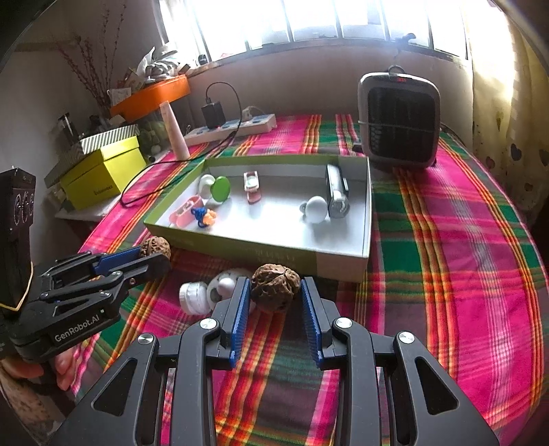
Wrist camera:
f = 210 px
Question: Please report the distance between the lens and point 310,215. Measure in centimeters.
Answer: Around 20.4 cm.

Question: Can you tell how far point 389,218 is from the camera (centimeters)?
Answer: Roughly 19.7 cm.

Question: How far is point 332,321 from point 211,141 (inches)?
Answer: Approximately 20.3 in.

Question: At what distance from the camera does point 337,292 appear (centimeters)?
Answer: 15.6 cm.

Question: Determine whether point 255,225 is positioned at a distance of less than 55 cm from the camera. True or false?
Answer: true

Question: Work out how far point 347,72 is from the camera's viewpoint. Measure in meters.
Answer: The depth is 0.434 m.

